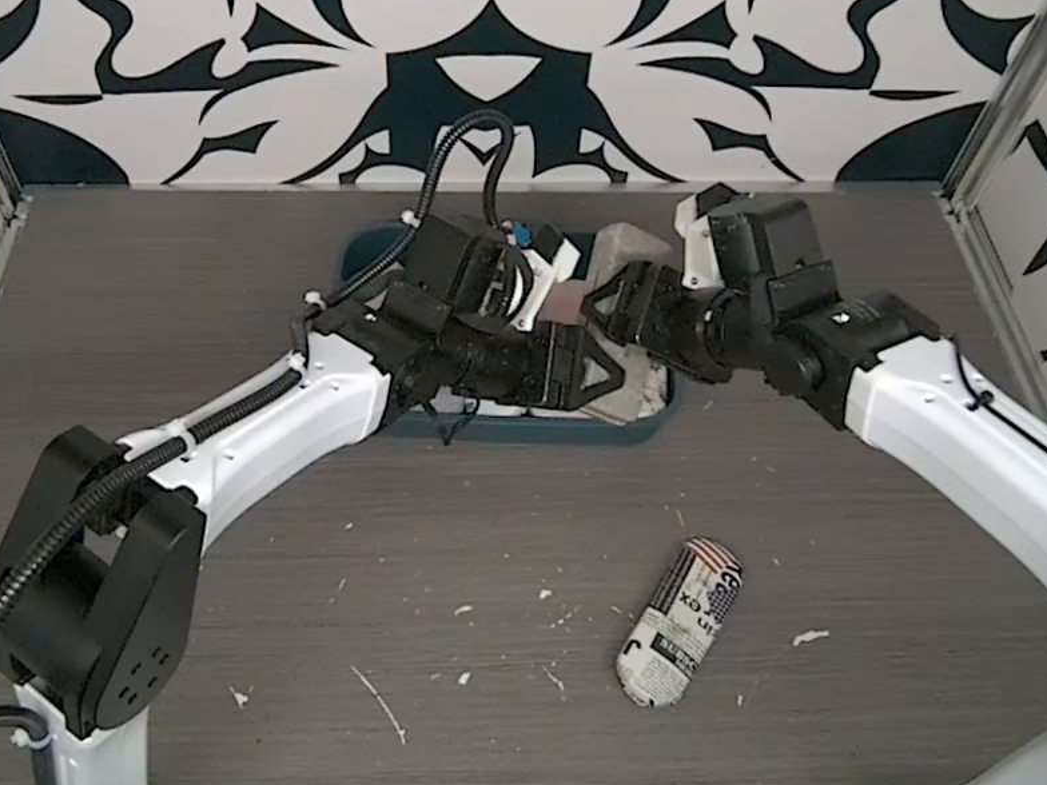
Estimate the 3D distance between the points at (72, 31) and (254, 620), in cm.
64.9
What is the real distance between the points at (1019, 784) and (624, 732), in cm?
32.9
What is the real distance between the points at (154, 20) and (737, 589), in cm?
82.4
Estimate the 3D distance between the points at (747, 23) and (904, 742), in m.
0.72
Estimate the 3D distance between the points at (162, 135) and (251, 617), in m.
0.59
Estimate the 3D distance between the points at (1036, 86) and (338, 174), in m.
0.81
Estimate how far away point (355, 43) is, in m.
1.12
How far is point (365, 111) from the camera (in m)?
1.19
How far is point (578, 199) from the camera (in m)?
1.25
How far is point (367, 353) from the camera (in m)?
0.64
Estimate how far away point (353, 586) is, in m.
0.93
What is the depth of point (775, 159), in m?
1.25
